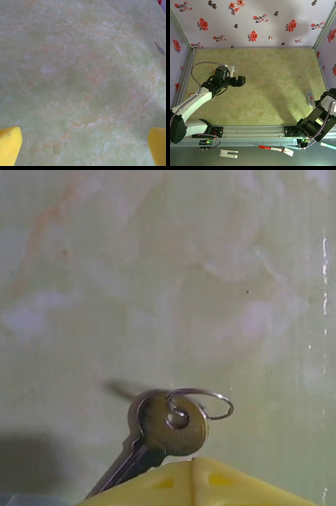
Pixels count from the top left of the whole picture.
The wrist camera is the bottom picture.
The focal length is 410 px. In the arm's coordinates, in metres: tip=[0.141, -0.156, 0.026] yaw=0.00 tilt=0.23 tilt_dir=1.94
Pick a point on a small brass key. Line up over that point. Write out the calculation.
Small brass key: pixel (178, 427)
Where the gripper would land: (195, 442)
Offset right in the image: about -0.004 m
Offset up in the image: about 0.004 m
Image right, in the arm's axes = (cos(yaw), sin(yaw)) = (cos(0.00), sin(0.00)) = (1.000, 0.000)
Image up, in the arm's axes = (-sin(yaw), cos(yaw)) = (0.000, 1.000)
Move = offset right * image right + offset up * image up = -0.004 * (1.000, 0.000) + 0.004 * (0.000, 1.000) = (-0.004, 0.004) m
Target = tip + move = (0.141, -0.156) + (-0.004, 0.004) = (0.137, -0.152) m
Distance to move = sqrt((-0.004)^2 + 0.004^2) = 0.006 m
Lined up before the move (within 0.02 m)? 0.006 < 0.02, so yes
